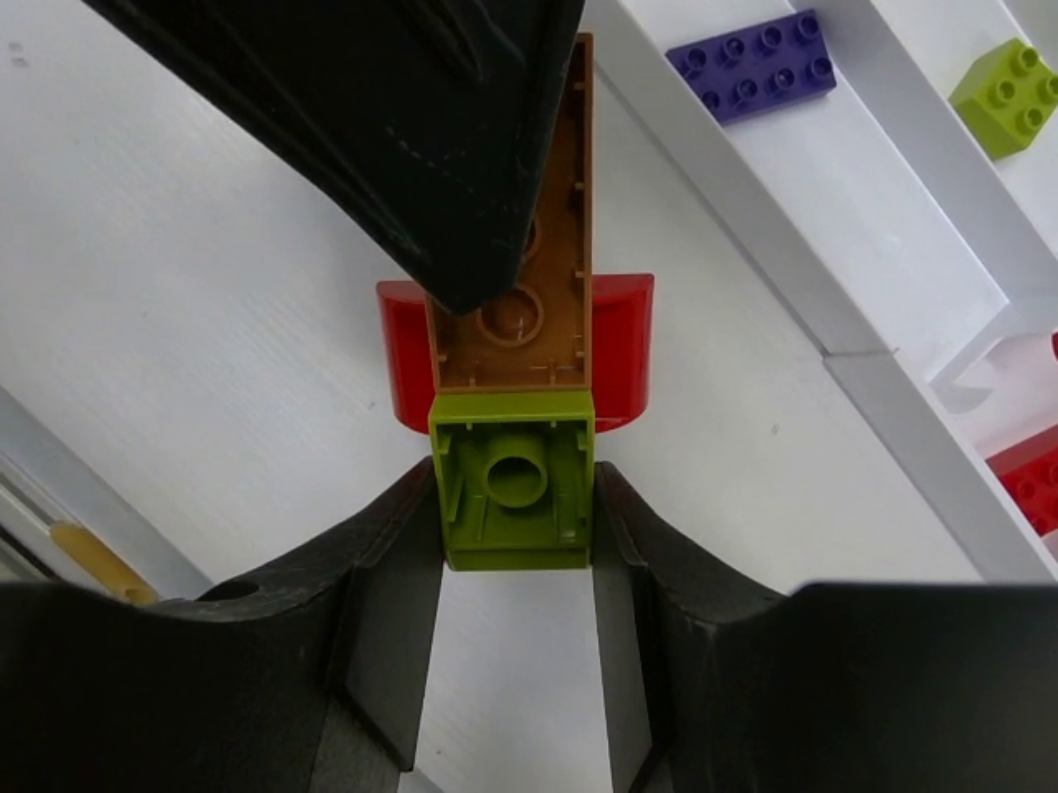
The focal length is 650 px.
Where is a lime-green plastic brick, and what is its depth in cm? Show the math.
Location: (513, 453)
Edge pixels: (438, 482), (590, 479)
Size in pixels = sqrt((590 - 438)^2 + (482 - 479)^2) = 152 px
Real size ≈ 3.0 cm
Distance from the camera = focal length * real size / size in pixels = 650 * 3.0 / 152 = 12.8 cm
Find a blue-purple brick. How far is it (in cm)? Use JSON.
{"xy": [766, 66], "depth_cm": 24.8}
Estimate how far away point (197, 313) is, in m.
0.230
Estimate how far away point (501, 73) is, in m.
0.076
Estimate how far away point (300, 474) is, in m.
0.237
